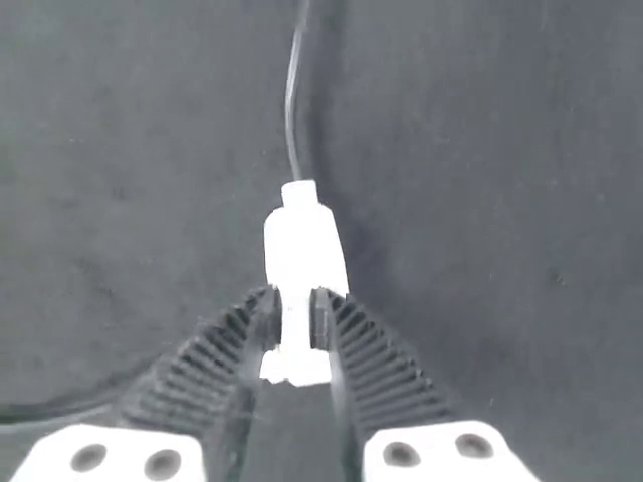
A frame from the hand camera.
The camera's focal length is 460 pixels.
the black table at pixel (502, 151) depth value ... 0.140 meters
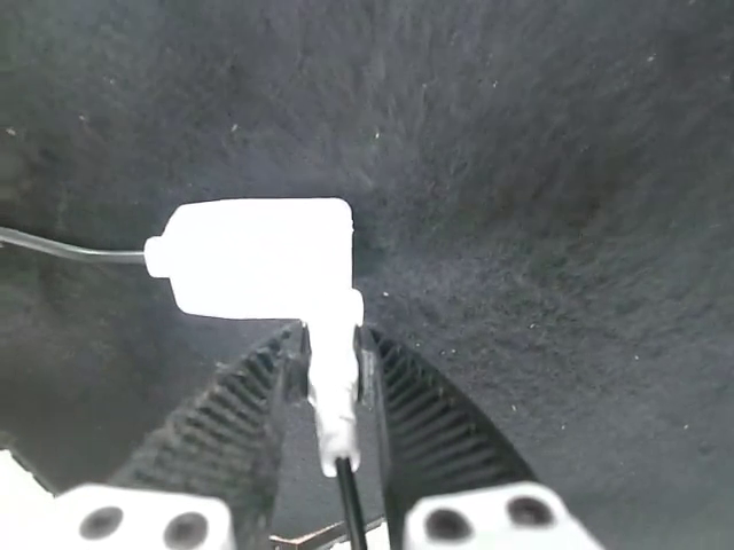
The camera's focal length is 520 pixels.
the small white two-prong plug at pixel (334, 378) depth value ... 0.122 meters
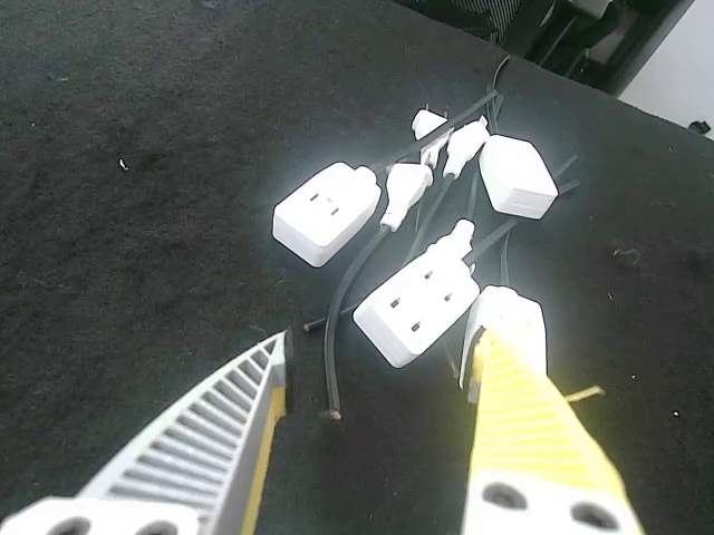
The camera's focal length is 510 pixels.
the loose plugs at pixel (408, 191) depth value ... 0.257 meters
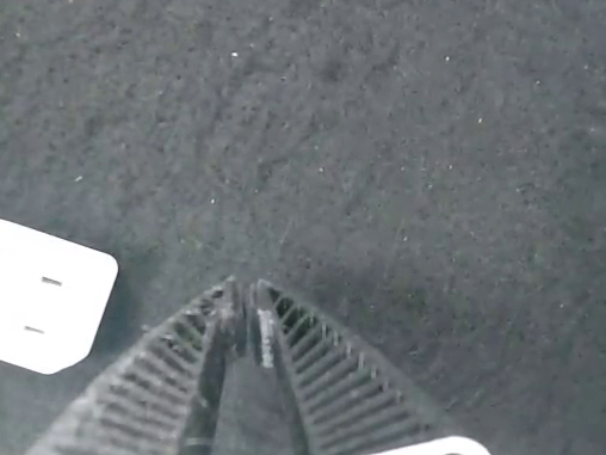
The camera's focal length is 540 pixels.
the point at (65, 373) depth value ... 0.141 meters
